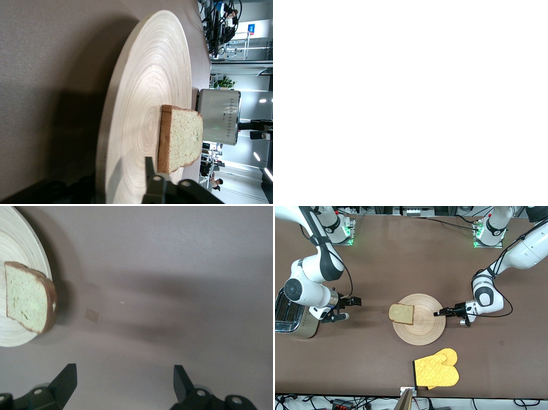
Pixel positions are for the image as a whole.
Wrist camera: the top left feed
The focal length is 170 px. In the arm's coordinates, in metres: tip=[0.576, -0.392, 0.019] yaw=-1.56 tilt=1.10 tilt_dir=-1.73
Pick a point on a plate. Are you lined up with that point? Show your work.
Plate: pixel (149, 85)
Going straight down, the gripper lands at: (124, 165)
Error right in the picture ≈ 0.079 m
Error up in the picture ≈ 0.072 m
Picture right, in the arm's axes = (cos(yaw), sin(yaw)) = (cos(-1.56), sin(-1.56)) = (0.011, -1.000)
Picture up, in the arm's axes = (-sin(yaw), cos(yaw)) = (1.000, 0.011)
Move = error right · picture right + error up · picture up = 0.079 · (0.011, -1.000) + 0.072 · (1.000, 0.011) = (0.073, -0.078) m
Target = tip + move = (0.576, -0.392) + (0.073, -0.078) = (0.649, -0.470) m
Distance to move = √(0.073² + (-0.078)²) = 0.107 m
Lined up (within 0.02 m)? 0.107 ≥ 0.02, so no
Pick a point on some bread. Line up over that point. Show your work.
Bread: pixel (185, 135)
Going straight down, the gripper lands at: (124, 165)
Error right in the picture ≈ 0.169 m
Error up in the picture ≈ -0.032 m (as if seen from straight overhead; perspective puts the point's pixel above the landing spot)
Picture right, in the arm's axes = (cos(yaw), sin(yaw)) = (cos(-1.56), sin(-1.56)) = (0.011, -1.000)
Picture up, in the arm's axes = (-sin(yaw), cos(yaw)) = (1.000, 0.011)
Move = error right · picture right + error up · picture up = 0.169 · (0.011, -1.000) + (-0.032) · (1.000, 0.011) = (-0.030, -0.169) m
Target = tip + move = (0.576, -0.392) + (-0.030, -0.169) = (0.546, -0.561) m
Distance to move = √((-0.030)² + (-0.169)²) = 0.172 m
Already lined up (within 0.02 m)? 0.172 ≥ 0.02, so no
